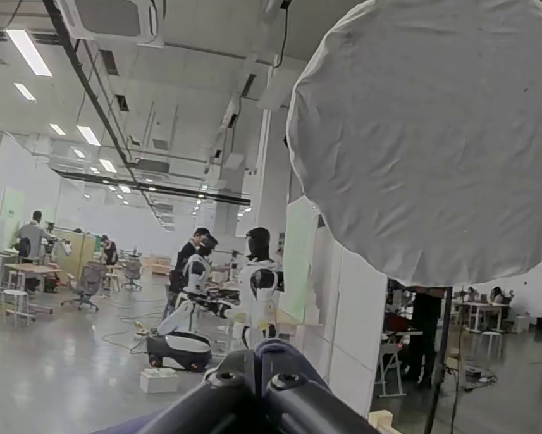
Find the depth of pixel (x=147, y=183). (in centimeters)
I'd say 751.1 centimeters.

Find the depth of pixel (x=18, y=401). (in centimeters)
I'd say 203.5 centimeters.

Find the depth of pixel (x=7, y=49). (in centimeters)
I'd say 547.9 centimeters.

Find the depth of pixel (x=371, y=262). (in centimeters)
I'd say 104.5 centimeters.

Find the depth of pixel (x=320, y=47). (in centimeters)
I'd say 77.7 centimeters.

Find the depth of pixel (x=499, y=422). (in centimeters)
I'd say 269.8 centimeters.

